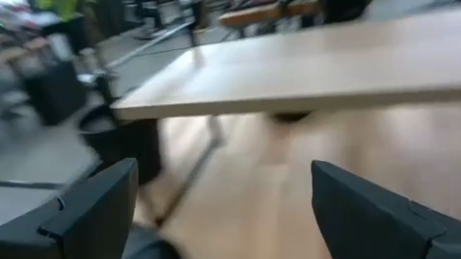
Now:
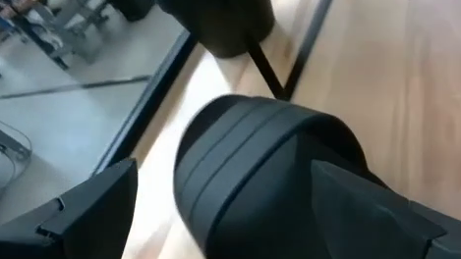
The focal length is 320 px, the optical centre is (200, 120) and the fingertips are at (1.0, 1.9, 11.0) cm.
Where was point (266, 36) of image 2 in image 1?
[154, 177]
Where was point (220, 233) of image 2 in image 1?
out of view
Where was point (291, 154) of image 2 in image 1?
out of view
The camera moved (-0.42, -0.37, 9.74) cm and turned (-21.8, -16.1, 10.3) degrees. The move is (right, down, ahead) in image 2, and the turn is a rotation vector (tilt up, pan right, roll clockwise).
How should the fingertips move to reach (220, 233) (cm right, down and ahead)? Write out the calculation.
Same point in image 1: out of view, so can't triangulate
Depth ≈ 14.6 cm
Right of the camera = (x - centre x) · depth / focal length = (220 - 200) · 14.6 / 320 = 0.9 cm
Down from the camera = (y - centre y) · depth / focal length = (233 - 120) · 14.6 / 320 = 5.2 cm
From the fingertips = (right, down, depth) - fingertips = (0.9, 5.2, 14.6) - (1.0, 1.9, 11.0) = (-0.1, 3.3, 3.6) cm
If I closed now, would that point be between the fingertips? no
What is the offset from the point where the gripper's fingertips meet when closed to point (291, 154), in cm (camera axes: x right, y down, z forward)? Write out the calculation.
Same point in image 1: out of view, so can't triangulate
Depth ≈ 14.2 cm
Right of the camera = (x - centre x) · depth / focal length = (291 - 200) · 14.2 / 320 = 4.0 cm
Down from the camera = (y - centre y) · depth / focal length = (154 - 120) · 14.2 / 320 = 1.5 cm
From the fingertips = (right, down, depth) - fingertips = (4.0, 1.5, 14.2) - (1.0, 1.9, 11.0) = (3.0, -0.4, 3.2) cm
If I closed now, would that point be between the fingertips? no
